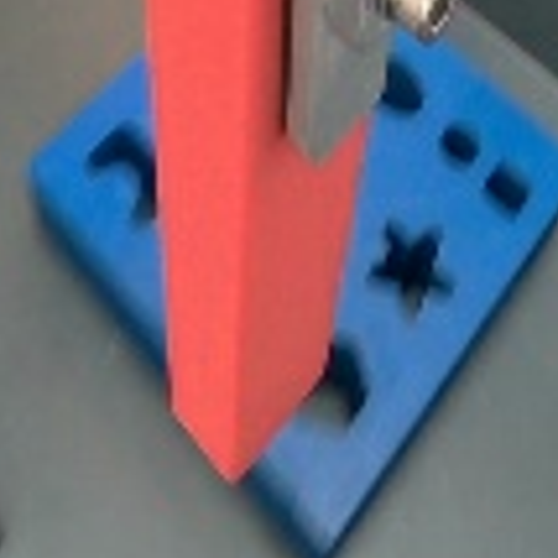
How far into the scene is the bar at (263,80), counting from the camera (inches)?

5in

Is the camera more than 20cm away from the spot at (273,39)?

Nope

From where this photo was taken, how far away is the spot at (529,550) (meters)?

0.44m

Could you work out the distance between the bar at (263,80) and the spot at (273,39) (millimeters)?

6mm

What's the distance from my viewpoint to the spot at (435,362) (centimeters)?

42cm

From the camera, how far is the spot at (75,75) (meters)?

0.54m

